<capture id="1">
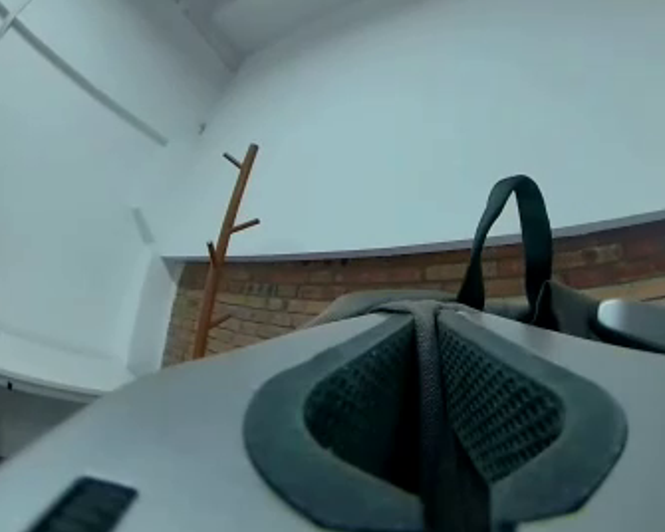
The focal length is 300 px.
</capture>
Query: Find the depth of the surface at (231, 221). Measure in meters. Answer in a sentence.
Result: The surface at (231, 221) lies at roughly 0.935 meters from the camera.
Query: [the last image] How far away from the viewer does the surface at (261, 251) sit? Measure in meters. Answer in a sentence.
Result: The surface at (261, 251) lies at roughly 1.258 meters from the camera.
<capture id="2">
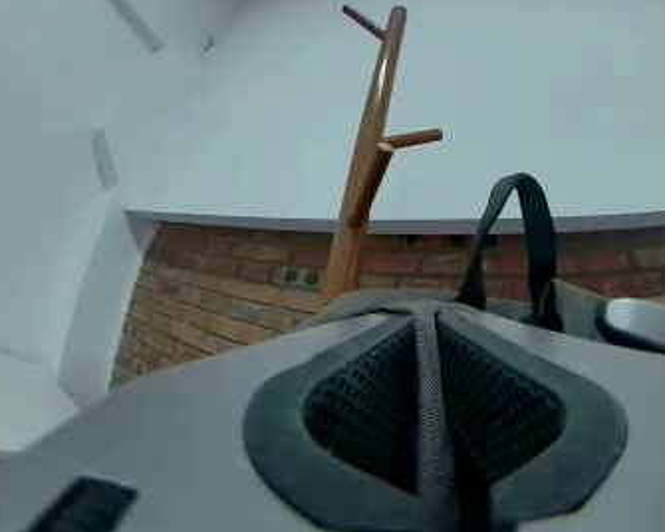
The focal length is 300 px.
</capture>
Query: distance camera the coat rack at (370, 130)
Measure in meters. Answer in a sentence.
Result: The camera sees the coat rack at (370, 130) at a depth of 0.324 meters.
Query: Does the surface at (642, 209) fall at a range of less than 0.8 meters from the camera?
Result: Yes
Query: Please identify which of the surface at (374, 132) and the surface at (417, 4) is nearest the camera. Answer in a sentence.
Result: Of the two, the surface at (374, 132) and the surface at (417, 4), the one nearest the camera is the surface at (374, 132).
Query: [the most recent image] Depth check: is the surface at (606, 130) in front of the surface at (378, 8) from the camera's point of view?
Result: Yes
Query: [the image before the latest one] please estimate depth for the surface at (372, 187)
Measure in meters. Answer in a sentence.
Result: The distance between the lens and the surface at (372, 187) is 0.986 meters.
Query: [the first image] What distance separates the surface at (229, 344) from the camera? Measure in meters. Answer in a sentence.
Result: The distance between the camera and the surface at (229, 344) comes out to 1.464 meters.
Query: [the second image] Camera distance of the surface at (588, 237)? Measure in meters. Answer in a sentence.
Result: Judging by eye, the surface at (588, 237) is 0.501 meters from the camera.
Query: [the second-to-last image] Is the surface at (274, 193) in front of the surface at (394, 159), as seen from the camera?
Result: No
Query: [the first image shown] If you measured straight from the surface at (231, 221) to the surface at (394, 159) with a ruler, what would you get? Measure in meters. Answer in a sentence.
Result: From the surface at (231, 221) to the surface at (394, 159) it is 0.558 meters.
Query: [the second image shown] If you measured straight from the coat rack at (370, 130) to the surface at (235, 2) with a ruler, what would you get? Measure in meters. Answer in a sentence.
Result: Going straight from the coat rack at (370, 130) to the surface at (235, 2) covers 1.798 meters.
